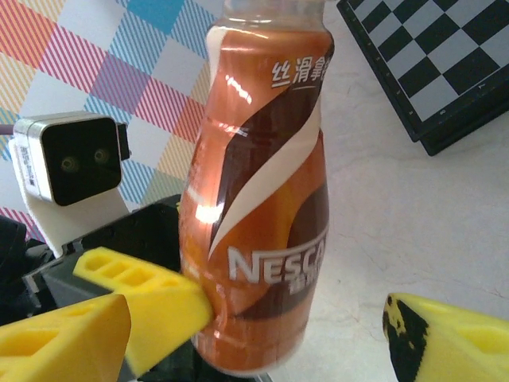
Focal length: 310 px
lateral and vertical end effector move to the bottle seen at (262, 199)	right 0.1 inches, up 1.1 inches
tool tip to the bottle seen at (262, 199) along axis	0.8 inches
